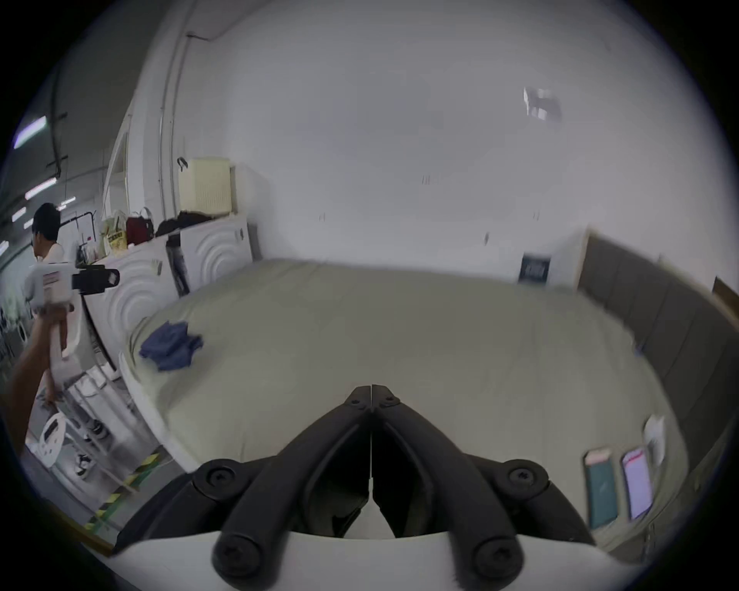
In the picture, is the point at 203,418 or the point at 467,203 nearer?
the point at 203,418

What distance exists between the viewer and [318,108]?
1.01 m

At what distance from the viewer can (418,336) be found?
629mm

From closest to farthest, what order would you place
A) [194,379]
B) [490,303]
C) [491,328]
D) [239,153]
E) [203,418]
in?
[203,418], [194,379], [491,328], [490,303], [239,153]

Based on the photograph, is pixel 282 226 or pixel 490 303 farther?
pixel 282 226

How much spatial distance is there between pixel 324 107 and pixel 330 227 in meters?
0.80

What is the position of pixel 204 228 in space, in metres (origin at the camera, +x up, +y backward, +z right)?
(0.412, -1.054, -1.012)

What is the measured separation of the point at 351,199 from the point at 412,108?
2.089 ft

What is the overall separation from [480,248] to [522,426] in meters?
0.95

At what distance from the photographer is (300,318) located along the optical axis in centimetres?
72.4

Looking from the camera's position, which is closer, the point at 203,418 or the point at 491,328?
the point at 203,418

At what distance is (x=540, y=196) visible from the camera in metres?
0.83

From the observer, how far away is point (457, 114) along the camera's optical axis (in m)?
0.81

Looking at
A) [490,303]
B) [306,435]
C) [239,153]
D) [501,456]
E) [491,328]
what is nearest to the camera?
[306,435]

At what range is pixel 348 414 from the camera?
0.08 m

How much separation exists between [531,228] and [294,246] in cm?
148.8

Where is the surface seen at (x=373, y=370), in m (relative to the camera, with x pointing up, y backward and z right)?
(-0.179, -0.507, 0.009)

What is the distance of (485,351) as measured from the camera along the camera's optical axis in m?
0.54

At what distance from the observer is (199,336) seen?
57.4 centimetres

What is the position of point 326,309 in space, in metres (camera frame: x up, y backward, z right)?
(-0.051, -0.784, -0.158)

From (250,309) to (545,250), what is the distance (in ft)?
4.79

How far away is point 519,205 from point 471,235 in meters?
0.31

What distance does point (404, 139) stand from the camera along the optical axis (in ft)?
3.16
